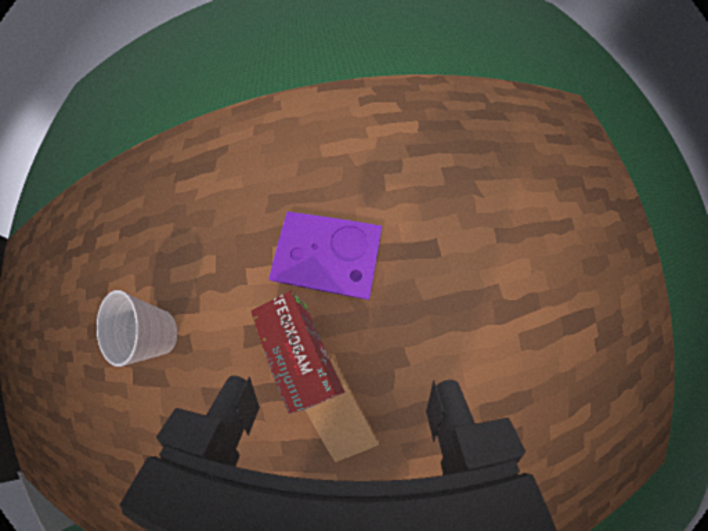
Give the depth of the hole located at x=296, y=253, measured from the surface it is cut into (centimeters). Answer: ~0.3 centimeters
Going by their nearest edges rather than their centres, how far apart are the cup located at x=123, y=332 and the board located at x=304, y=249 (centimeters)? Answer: ~14.3 centimeters
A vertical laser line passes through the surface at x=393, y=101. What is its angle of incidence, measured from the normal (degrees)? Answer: ~0°
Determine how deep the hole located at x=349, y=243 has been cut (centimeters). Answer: ~0.4 centimeters
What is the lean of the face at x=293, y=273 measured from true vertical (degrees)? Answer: ~90°
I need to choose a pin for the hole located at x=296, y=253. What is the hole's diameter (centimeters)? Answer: ~1.5 centimeters
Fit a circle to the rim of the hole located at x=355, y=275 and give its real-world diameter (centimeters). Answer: ~1.3 centimeters
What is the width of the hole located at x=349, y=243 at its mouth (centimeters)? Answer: ~4.1 centimeters
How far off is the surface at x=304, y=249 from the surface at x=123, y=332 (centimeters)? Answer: ~25.9 centimeters
